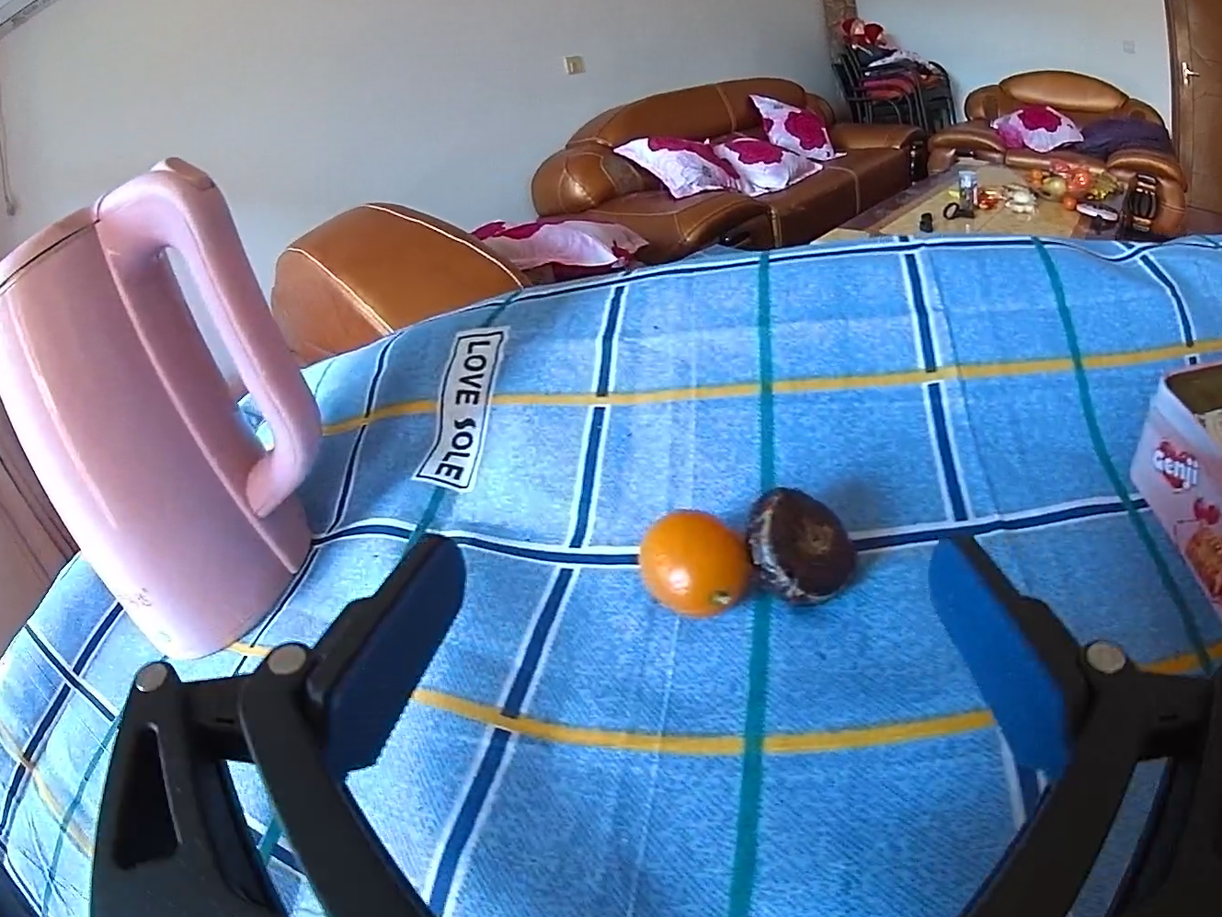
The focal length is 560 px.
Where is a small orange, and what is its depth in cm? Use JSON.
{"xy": [692, 560], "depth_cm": 17.5}
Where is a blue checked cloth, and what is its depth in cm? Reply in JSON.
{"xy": [600, 768], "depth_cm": 13.8}
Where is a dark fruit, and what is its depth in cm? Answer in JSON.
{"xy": [800, 544], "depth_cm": 17.6}
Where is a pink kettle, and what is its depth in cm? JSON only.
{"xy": [222, 535], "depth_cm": 18.8}
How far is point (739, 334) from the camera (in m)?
0.270
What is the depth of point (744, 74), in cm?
308.5
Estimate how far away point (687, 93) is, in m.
2.579
